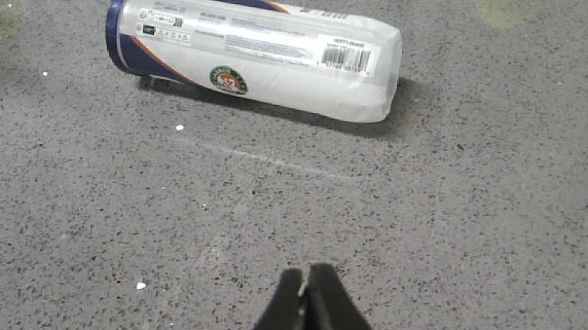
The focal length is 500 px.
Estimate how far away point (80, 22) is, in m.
0.491
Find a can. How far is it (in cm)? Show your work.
Pixel: (318, 61)
Opposite edges: (106, 24), (398, 76)
Apparent size = sqrt((398 - 106)^2 + (76 - 24)^2) = 297 px
Actual size ≈ 22.0 cm
Distance from the camera = focal length * actual size / apparent size = 500 * 22.0 / 297 = 37.0 cm
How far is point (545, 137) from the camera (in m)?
0.372
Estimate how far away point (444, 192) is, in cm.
34.2
